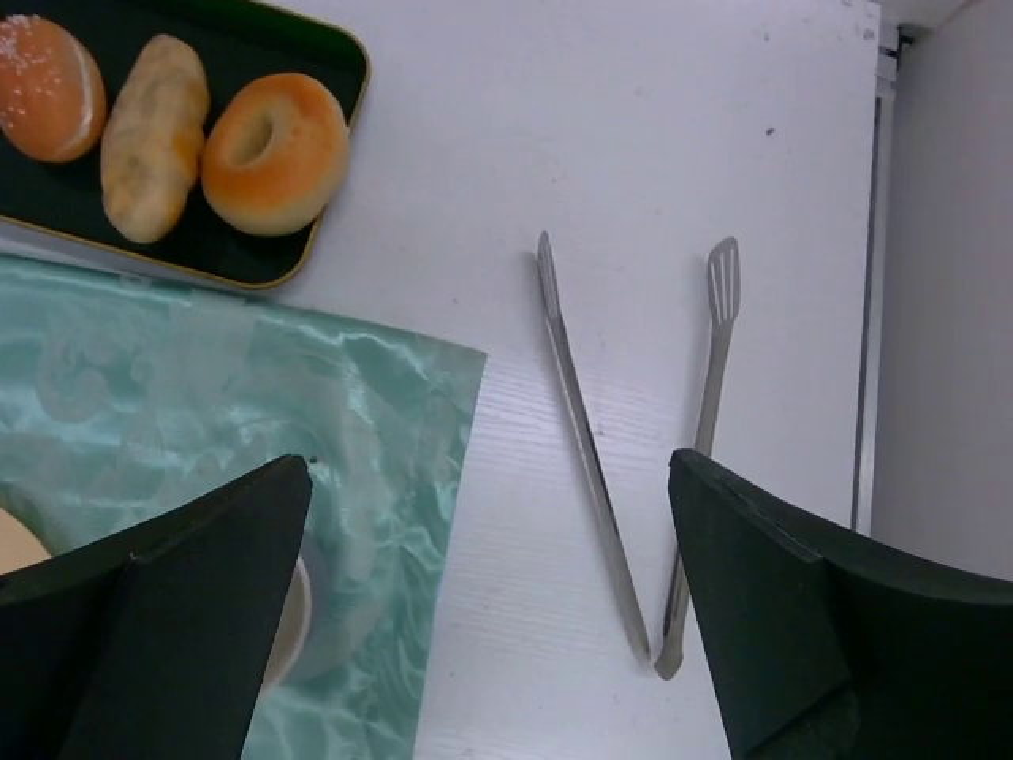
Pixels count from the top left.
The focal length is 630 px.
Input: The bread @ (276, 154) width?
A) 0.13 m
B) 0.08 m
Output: B
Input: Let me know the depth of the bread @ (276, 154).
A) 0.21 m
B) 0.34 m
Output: B
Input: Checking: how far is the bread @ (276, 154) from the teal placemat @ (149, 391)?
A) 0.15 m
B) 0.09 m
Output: A
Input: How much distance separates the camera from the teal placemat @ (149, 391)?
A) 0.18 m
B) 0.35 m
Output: B
